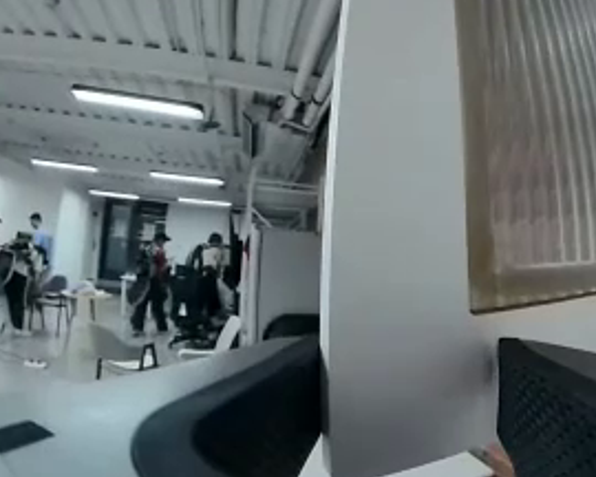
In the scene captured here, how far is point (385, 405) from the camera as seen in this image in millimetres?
96

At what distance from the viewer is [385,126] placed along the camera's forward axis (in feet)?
0.321

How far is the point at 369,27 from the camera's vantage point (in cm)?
9.7

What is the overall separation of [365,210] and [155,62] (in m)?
3.131

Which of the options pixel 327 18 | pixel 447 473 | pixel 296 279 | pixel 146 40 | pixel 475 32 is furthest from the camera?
pixel 146 40

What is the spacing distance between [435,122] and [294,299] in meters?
2.071

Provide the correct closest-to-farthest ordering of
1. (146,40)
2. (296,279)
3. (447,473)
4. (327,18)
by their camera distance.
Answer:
1. (447,473)
2. (327,18)
3. (296,279)
4. (146,40)

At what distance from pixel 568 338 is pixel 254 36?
274.6 cm

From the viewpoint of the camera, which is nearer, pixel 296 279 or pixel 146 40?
pixel 296 279

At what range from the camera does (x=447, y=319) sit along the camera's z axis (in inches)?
3.87

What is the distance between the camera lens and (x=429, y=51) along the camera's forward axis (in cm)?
9.6

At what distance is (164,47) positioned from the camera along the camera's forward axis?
2.567 metres

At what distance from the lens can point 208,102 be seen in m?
3.477

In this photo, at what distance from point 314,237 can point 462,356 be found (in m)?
2.087

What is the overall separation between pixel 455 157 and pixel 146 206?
6.085 metres

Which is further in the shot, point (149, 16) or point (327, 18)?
point (149, 16)

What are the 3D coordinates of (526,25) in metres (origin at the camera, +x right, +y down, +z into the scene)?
(0.091, -0.089, 0.097)

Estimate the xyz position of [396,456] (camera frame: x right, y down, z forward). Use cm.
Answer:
(2.5, 6.8, 9.4)

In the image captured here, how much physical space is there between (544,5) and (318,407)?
0.186 metres

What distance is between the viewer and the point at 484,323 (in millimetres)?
98

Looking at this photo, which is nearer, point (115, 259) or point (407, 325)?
point (407, 325)

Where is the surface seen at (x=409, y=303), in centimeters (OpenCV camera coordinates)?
(3.3, 2.1, 9.8)

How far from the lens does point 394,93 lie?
97 millimetres
